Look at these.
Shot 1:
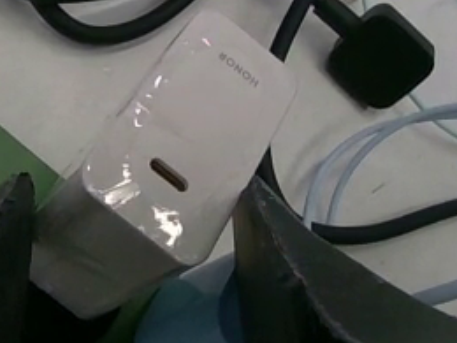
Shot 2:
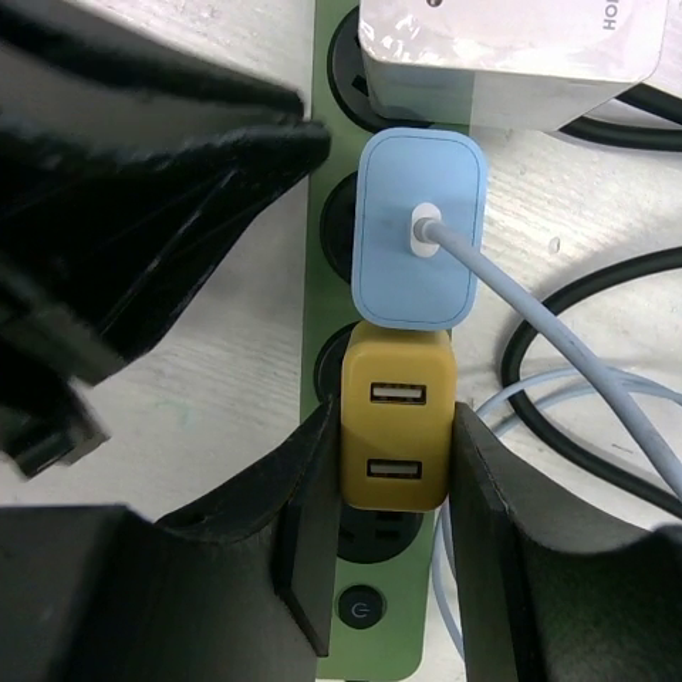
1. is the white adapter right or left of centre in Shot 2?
Right.
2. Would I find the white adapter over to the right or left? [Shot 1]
Left.
